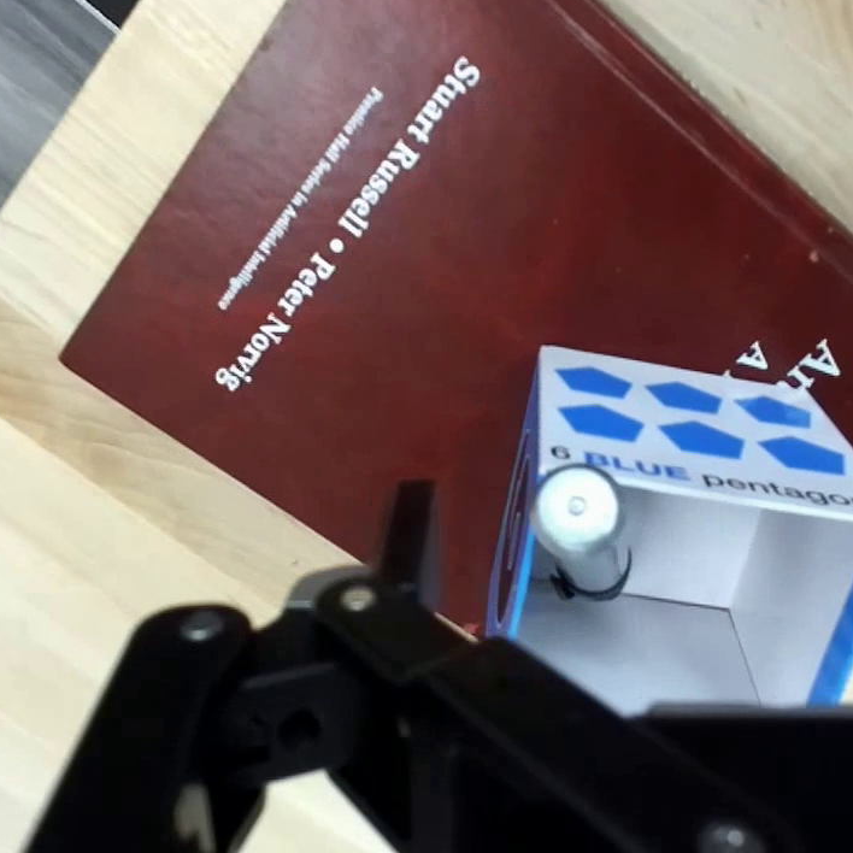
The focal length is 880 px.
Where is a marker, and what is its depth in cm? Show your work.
Position in the image: (580, 528)
Opposite edges: (537, 537), (623, 526)
Apparent span = √((623 − 537)² + (537 − 526)²) = 87 px
Real span ≈ 1.8 cm
Depth = focal length × real span / apparent span = 880 × 1.8 / 87 = 18.2 cm
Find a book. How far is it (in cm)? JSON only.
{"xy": [460, 249], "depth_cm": 27.9}
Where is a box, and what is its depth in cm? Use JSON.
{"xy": [700, 437], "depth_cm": 23.9}
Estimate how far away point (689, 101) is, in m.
0.261
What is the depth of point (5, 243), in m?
0.319
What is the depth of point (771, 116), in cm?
29.8
